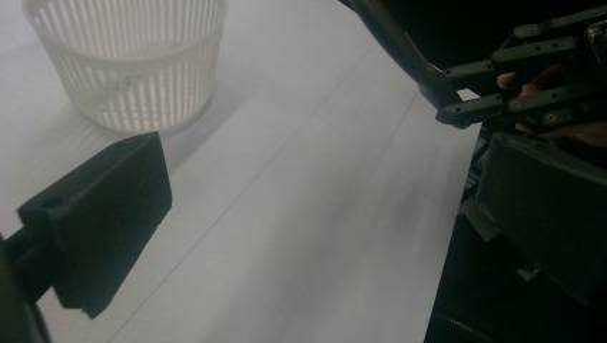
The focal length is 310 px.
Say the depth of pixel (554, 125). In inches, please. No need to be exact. 8 in
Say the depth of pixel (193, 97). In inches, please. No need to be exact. 11 in
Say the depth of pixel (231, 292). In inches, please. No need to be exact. 9 in
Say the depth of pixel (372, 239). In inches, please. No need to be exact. 12 in
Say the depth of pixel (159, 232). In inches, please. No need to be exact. 9 in
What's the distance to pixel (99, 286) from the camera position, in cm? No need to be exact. 6 cm
